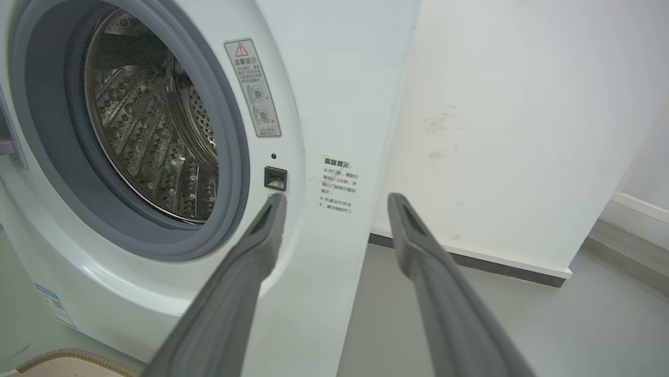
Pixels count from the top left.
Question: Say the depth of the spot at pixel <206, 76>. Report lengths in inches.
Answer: 9.0 in.

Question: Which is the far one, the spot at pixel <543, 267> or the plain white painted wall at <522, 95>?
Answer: The spot at pixel <543, 267>, by depth.

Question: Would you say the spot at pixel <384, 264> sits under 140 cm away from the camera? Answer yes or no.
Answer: Yes.

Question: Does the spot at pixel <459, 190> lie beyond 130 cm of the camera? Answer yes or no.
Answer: No.

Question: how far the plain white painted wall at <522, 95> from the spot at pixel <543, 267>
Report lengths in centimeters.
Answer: ~57.4 cm

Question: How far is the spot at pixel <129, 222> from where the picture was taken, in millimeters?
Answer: Somewhere near 385 mm.

